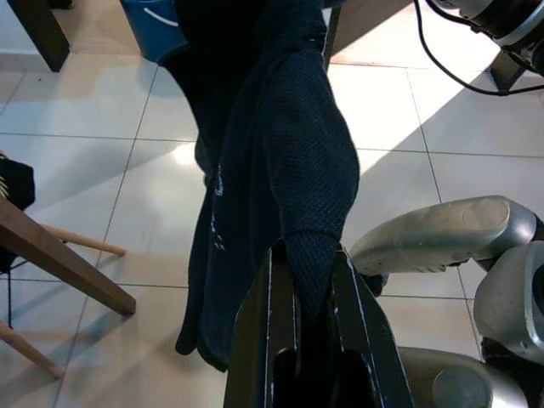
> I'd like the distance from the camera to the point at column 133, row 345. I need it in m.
0.915 m
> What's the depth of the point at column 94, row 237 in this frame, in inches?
41.1 in
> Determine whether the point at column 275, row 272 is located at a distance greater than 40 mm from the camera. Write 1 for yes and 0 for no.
1
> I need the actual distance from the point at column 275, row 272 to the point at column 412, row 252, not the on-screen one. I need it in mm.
468 mm
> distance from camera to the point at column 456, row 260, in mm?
445 mm
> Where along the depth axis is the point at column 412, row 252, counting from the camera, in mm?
497 mm
